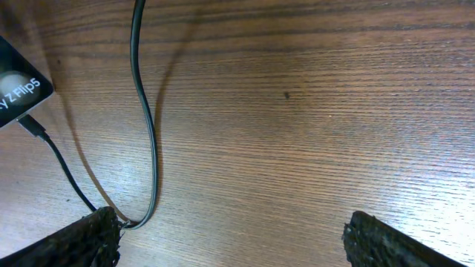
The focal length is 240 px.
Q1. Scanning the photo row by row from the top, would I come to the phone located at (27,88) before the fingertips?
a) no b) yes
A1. b

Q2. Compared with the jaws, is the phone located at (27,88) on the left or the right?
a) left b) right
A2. a

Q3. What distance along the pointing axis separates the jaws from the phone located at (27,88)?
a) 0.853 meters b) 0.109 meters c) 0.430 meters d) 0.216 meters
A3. b

